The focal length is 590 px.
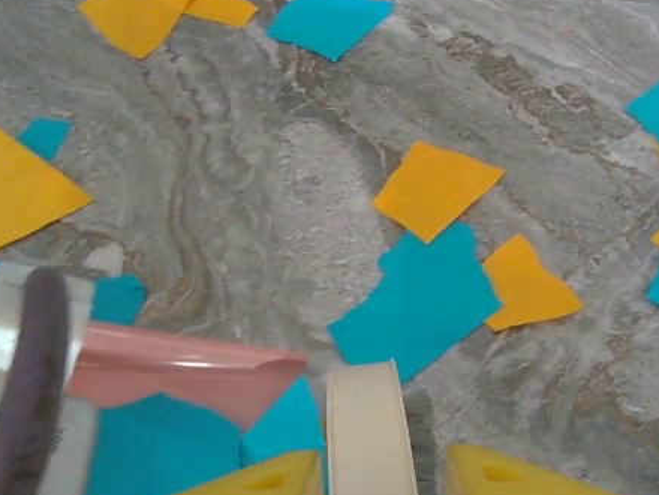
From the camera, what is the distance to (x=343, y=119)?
1.083ft

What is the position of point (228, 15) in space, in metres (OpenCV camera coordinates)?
(-0.063, -0.146, 0.375)

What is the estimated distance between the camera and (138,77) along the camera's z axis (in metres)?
0.35

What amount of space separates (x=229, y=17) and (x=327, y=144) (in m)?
0.12

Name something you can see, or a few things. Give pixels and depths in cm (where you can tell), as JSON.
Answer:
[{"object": "bench", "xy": [554, 89], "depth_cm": 33.2}, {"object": "cream handle", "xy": [372, 449]}]

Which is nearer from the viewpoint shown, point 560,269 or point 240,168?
point 560,269

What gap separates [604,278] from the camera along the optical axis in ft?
0.89

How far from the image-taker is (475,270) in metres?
0.28

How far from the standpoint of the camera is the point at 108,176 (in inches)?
12.64

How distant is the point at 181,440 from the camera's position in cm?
25.4

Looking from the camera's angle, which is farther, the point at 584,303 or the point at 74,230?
the point at 74,230

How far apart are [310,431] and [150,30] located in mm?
266

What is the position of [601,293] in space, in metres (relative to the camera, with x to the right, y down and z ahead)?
(0.130, 0.022, 0.269)

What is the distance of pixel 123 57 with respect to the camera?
0.36 m

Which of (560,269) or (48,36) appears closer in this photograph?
(560,269)

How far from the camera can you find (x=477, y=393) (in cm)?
25.1

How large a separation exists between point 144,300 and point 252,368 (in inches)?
2.48

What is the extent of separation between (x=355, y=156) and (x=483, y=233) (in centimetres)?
8.0
